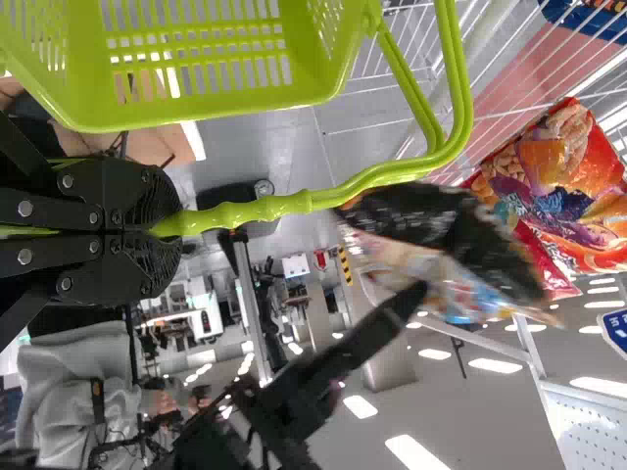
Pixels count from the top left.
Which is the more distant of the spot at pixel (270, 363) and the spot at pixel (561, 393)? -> spot at pixel (270, 363)
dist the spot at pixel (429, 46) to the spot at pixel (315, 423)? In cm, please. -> 72.7
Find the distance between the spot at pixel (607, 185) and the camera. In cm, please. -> 37.1
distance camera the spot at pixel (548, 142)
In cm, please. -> 39.9
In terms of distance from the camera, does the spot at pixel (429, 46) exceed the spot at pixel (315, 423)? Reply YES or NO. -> YES
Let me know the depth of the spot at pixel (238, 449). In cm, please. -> 37.5
